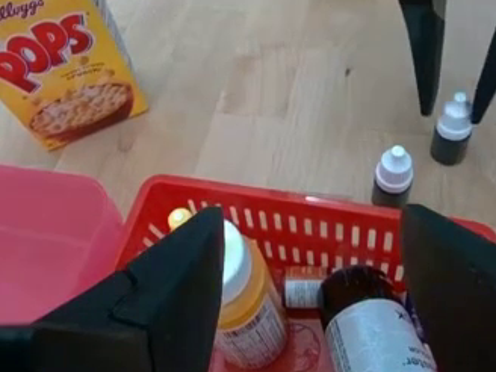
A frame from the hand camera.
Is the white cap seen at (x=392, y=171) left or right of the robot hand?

Right.

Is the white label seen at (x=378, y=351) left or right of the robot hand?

Right.

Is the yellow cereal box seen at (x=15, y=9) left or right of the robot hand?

Left.

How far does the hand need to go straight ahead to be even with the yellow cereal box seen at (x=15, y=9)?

14.9 cm.

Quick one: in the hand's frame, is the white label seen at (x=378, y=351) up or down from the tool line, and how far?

7.4 cm down.

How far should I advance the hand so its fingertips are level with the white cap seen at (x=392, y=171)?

11.3 cm.

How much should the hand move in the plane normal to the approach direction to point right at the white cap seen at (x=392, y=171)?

4.9 cm right; 3.8 cm down.

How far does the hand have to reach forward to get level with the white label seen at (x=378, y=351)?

3.9 cm.

